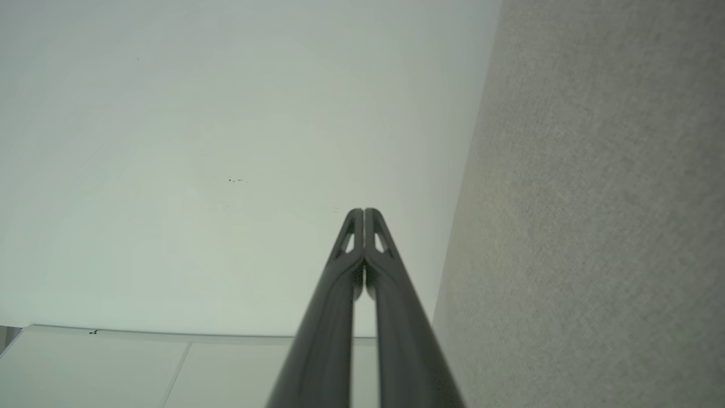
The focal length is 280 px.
measured depth of the point at (270, 130) ... 60.5 centimeters
the point at (138, 80) depth estimate ... 54.4 centimeters
the point at (140, 83) / the point at (138, 80) distance ... 0.5 centimeters
the point at (646, 309) depth from viewpoint ... 12.7 centimeters
measured depth of the point at (180, 151) ... 61.9 centimeters
